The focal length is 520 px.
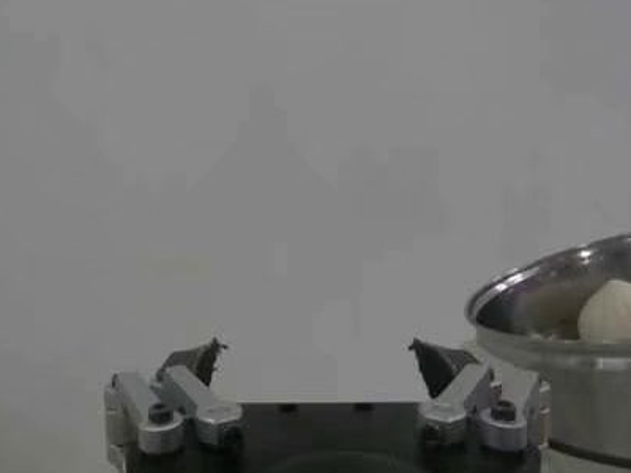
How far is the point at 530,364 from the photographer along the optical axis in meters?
0.325

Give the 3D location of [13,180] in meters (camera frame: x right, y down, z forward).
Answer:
(-0.372, -0.069, 0.618)

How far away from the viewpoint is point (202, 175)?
2.111ft

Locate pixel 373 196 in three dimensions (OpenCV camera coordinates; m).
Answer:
(0.073, -0.051, 0.668)

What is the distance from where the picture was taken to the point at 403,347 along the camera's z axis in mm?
684

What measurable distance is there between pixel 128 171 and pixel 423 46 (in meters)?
0.404

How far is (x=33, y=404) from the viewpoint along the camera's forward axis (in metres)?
0.641

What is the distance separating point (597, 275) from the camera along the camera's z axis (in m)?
0.488

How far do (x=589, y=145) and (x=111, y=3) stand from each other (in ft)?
2.079

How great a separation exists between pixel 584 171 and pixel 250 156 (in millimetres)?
436

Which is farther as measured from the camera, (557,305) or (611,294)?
(557,305)

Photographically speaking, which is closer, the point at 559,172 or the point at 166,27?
the point at 166,27

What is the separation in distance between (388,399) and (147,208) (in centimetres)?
39.6

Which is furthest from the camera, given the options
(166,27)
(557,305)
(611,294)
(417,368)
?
(417,368)

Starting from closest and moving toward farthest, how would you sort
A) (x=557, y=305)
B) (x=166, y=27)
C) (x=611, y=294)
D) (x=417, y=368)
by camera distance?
(x=611, y=294), (x=557, y=305), (x=166, y=27), (x=417, y=368)

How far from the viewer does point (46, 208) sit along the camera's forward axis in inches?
24.59

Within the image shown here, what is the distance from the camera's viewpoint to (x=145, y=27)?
0.625 m

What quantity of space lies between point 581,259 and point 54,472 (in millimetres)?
667

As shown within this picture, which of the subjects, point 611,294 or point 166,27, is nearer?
point 611,294

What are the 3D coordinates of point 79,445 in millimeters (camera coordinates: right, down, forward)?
(-304, 269, 652)

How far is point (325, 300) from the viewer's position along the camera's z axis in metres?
0.670

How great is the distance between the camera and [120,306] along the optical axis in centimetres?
64.3

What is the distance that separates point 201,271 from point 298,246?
12.8 centimetres
